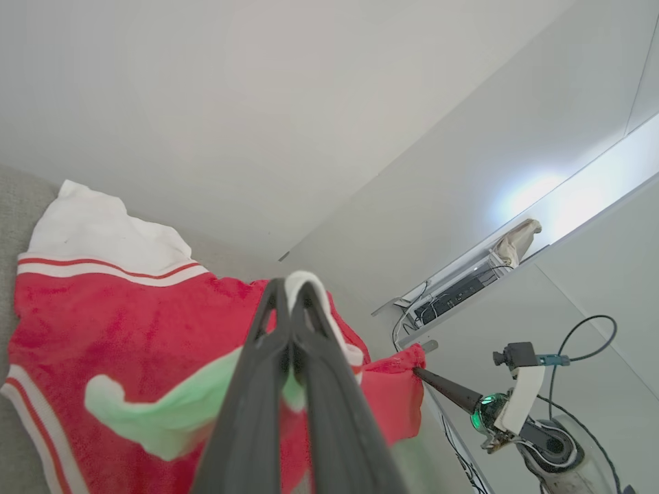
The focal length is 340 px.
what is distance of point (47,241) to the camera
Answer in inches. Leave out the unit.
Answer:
9
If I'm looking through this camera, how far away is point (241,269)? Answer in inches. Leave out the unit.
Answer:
17
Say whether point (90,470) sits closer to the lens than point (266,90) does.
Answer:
yep
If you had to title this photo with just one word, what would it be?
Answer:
Robotics
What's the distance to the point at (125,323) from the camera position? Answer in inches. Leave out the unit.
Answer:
9
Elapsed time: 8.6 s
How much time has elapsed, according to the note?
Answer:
8.6 seconds
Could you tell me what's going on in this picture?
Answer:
A dark gripper is close to a red, white and pale green heap of cloth on a grey surface, while another robot arm on the right holds part of the red fabric.
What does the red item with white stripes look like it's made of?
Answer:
Soft fabric
